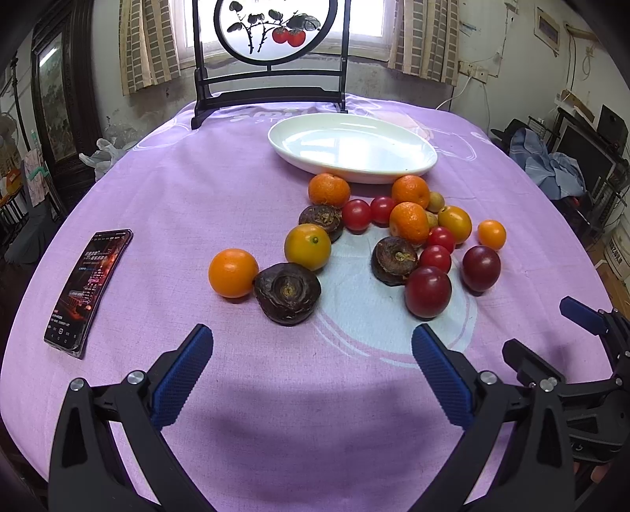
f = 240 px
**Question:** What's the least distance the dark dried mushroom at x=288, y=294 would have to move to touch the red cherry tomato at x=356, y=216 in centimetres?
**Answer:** 7.5

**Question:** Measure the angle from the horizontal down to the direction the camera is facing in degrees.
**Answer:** 50

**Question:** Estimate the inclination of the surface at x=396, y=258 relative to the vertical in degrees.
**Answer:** 76

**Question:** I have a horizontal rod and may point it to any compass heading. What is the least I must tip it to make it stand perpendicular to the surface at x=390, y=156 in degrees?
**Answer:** 88

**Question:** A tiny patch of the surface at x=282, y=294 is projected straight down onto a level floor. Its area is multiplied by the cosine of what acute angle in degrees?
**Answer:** 16

